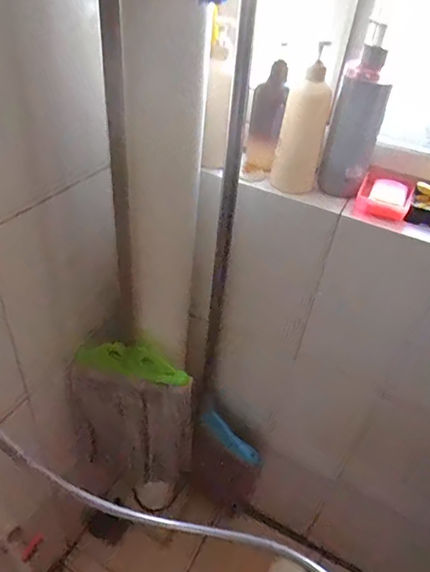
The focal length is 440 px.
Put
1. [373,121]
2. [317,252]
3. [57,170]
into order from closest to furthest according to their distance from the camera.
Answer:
[57,170]
[373,121]
[317,252]

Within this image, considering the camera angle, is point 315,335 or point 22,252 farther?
point 315,335

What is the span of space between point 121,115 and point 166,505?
3.265 feet

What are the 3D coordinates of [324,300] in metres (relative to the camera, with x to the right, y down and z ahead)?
(0.195, 0.026, 0.788)

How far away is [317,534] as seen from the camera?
1.122 metres

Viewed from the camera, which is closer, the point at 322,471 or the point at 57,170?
the point at 57,170

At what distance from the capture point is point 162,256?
713 millimetres

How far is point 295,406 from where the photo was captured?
93.1 centimetres

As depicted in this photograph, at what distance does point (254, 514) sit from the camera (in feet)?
3.883

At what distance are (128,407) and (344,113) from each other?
0.621 metres

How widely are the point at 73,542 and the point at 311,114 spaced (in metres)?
1.055

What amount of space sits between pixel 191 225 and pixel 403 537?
2.745ft

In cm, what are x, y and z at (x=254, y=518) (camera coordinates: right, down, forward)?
(10.5, 62.4, 119.1)

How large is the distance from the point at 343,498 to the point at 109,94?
0.961 metres

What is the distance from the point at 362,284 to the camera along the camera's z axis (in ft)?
2.410

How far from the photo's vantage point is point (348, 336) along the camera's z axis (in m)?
0.805

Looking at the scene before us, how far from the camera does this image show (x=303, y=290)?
31.53 inches

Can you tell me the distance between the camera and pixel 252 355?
35.46 inches

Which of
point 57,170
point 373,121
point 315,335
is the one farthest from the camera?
point 315,335

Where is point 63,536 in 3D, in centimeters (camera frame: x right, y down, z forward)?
(-35.6, 59.0, 104.4)

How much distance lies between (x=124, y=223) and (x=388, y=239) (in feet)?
1.272

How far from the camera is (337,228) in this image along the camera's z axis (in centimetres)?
69.2
